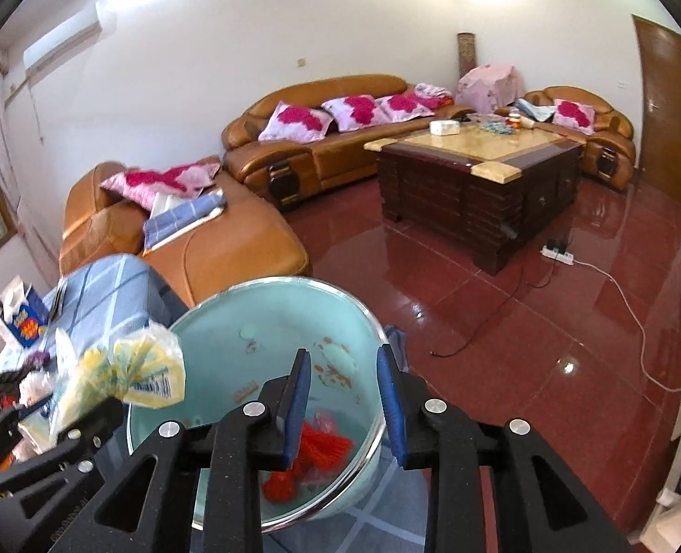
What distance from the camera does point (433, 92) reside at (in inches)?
88.40

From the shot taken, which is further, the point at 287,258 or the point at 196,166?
the point at 196,166

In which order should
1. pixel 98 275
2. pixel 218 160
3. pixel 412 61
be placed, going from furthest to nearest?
pixel 412 61 → pixel 218 160 → pixel 98 275

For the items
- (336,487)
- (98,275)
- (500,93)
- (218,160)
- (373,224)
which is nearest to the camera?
(336,487)

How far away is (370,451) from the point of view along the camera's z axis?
12.5 cm

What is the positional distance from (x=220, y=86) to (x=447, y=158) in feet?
7.13

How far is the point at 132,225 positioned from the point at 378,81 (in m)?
2.55

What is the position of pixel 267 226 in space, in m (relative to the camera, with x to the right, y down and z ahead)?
(-0.236, -0.163, 0.899)

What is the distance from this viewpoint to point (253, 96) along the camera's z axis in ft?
7.09

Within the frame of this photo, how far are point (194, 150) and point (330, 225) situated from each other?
1.56 meters

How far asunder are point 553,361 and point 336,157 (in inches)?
67.44

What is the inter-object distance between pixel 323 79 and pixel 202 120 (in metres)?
1.18

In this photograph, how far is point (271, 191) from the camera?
5.648ft

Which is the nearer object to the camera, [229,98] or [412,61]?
[229,98]

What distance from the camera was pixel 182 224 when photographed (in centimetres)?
97.4

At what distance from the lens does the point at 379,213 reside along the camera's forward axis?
164.1 cm

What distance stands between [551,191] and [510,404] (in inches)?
41.75

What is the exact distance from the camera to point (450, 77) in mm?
3135

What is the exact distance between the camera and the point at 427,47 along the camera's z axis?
2.74 meters

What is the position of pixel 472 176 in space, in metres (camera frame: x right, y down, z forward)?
(0.482, -0.370, 0.919)

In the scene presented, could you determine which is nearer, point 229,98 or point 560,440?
point 560,440

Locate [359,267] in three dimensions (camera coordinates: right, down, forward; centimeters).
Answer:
(8.6, -4.3, 129.0)

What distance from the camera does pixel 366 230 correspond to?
1526mm
